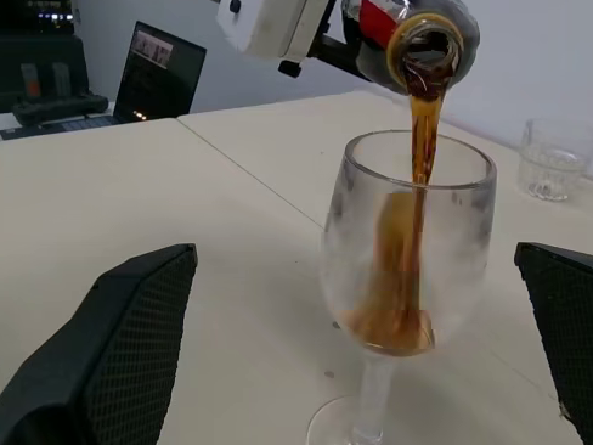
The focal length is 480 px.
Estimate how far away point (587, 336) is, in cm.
7.8
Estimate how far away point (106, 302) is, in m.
0.071
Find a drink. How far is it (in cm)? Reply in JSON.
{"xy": [416, 152], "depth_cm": 19.7}
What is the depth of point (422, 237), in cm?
17.3
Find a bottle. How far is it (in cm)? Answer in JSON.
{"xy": [408, 28], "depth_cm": 18.0}
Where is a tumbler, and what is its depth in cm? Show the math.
Pixel: (558, 158)
Opposite edges: (519, 152), (587, 167)
Size in the image = √((587 − 519)² + (167 − 152)²) = 70 px
True size ≈ 7.6 cm
Distance from the camera = focal length × true size ÷ size in the image = 480 × 7.6 ÷ 70 = 52.1 cm
